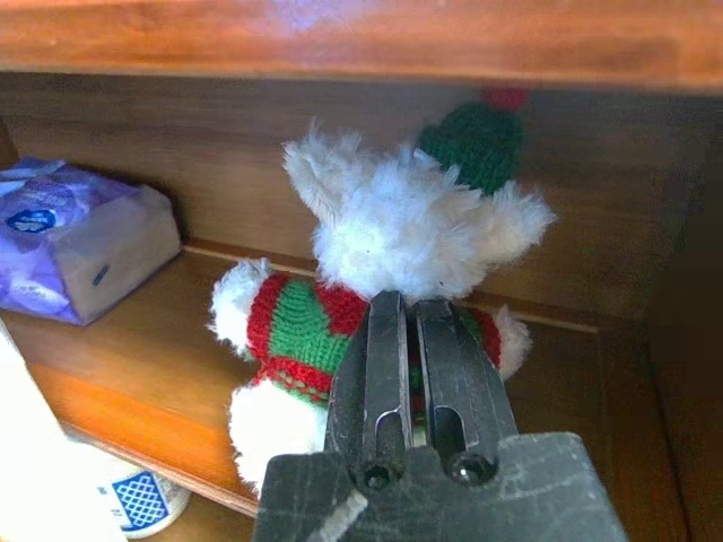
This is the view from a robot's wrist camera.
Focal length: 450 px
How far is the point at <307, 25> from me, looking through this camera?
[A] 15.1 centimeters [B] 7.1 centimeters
[B] 7.1 centimeters
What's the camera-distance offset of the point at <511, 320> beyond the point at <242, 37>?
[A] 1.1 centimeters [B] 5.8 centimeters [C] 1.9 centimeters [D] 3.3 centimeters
[B] 5.8 centimeters
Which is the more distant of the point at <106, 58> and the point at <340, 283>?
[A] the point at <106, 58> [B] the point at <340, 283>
[B] the point at <340, 283>
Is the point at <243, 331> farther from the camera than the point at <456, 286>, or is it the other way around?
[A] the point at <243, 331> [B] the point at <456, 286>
[A] the point at <243, 331>
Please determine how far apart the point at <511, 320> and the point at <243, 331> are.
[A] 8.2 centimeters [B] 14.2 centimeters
[A] 8.2 centimeters
